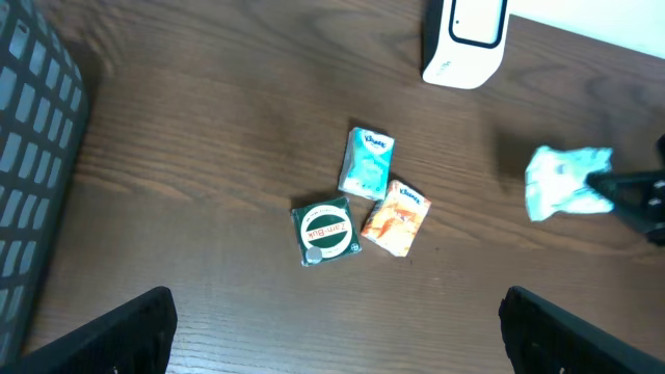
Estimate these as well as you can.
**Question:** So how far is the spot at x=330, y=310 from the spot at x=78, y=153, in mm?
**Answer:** 312mm.

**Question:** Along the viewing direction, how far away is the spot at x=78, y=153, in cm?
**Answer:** 34.5cm.

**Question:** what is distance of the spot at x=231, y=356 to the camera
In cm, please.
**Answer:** 34.1cm.

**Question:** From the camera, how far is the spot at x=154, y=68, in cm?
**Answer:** 37.9cm.

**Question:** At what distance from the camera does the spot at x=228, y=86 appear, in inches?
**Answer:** 15.5in.

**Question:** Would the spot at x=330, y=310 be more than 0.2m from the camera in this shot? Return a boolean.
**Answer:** True

